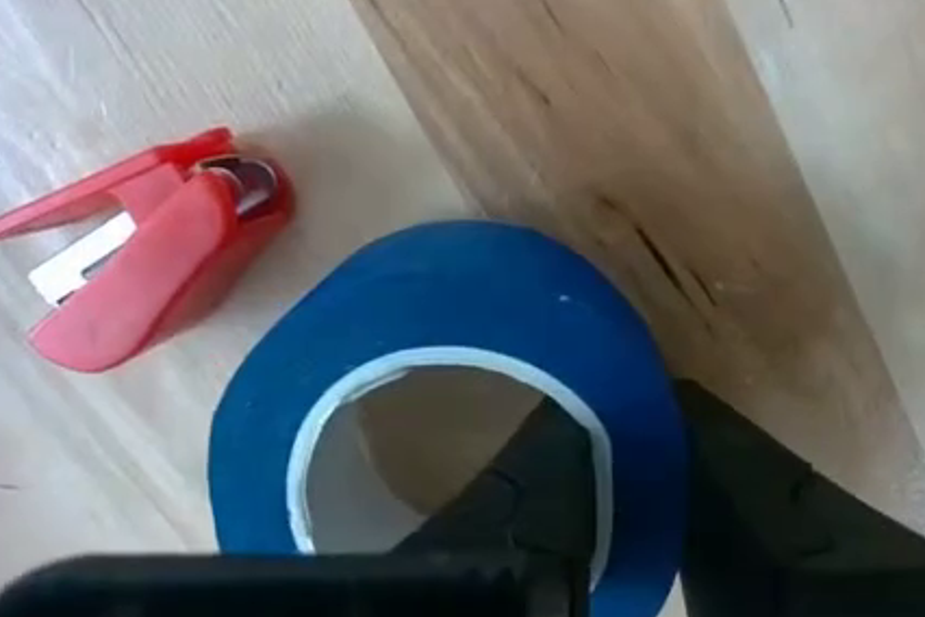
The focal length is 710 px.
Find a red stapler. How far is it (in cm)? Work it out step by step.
Position in the image: (140, 263)
Endpoints: (44, 297), (286, 176)
Apparent span = √((286 - 44)² + (297 - 176)²) = 271 px
Real span ≈ 3.5 cm
Depth = focal length × real span / apparent span = 710 × 3.5 / 271 = 9.2 cm
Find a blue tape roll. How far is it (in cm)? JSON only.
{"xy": [452, 407], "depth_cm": 10.8}
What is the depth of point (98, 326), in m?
0.09
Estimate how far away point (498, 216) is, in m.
0.10
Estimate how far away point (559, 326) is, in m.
0.08
